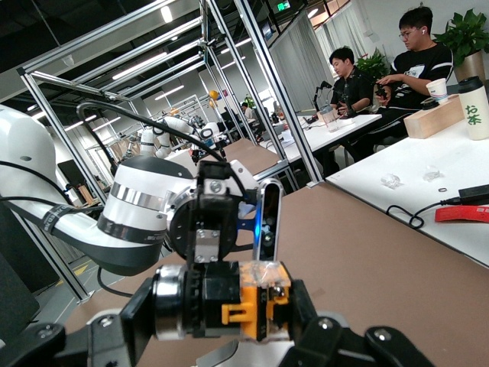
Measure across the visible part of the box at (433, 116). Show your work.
True size ≈ 9.7 cm
Opposite edges: (430, 109), (440, 130)
Size in pixels = √((440 - 430)² + (130 - 109)²) = 23 px
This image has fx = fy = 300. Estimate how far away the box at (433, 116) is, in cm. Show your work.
Depth = focal length · true size / size in pixels = 300 · 9.7 / 23 = 126.5 cm
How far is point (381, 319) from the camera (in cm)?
52.6
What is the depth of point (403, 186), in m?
0.925
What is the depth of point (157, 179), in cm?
37.4
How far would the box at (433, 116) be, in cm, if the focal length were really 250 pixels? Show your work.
Depth = focal length · true size / size in pixels = 250 · 9.7 / 23 = 105.4 cm
